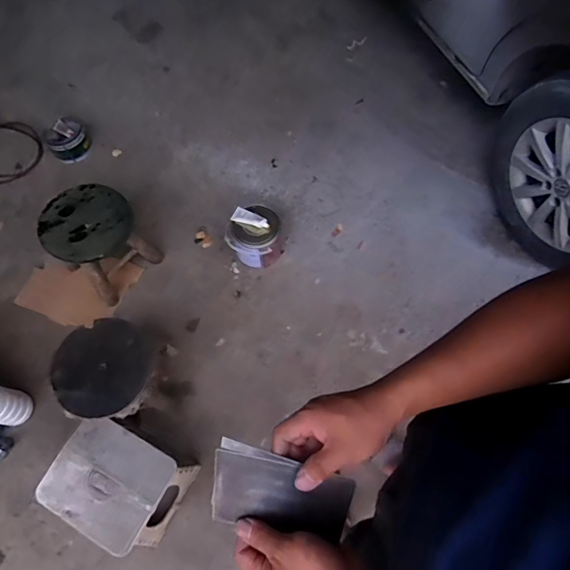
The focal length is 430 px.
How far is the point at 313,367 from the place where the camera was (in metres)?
1.384

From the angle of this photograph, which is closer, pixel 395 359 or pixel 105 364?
pixel 105 364

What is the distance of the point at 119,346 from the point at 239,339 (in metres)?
0.379

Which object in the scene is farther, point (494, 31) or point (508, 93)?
point (508, 93)

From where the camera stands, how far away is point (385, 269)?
1510 mm

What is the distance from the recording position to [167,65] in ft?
6.613

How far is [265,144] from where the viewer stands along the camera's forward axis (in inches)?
68.87

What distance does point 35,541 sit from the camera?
120.3 cm

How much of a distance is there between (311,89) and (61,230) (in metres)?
1.192

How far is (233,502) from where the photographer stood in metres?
0.425

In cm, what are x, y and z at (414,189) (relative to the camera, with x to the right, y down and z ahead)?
(49.0, -36.0, 163.6)

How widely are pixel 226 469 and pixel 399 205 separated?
4.501 ft

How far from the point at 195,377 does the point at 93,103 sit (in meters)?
1.363

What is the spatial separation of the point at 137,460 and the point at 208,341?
16.87 inches

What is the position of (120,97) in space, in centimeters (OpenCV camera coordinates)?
(-72.1, -81.9, 189.6)

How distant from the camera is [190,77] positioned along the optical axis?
6.579ft

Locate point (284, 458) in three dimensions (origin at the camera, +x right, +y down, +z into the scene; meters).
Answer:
(-0.001, 0.168, 0.419)

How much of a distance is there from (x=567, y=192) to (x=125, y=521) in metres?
1.506

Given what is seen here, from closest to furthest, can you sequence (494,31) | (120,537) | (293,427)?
(293,427) < (120,537) < (494,31)

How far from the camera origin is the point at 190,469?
1.197m

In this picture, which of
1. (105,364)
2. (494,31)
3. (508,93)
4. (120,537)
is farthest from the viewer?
(508,93)

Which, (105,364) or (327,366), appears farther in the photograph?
(327,366)

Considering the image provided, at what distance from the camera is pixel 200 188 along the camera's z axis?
158.9 cm
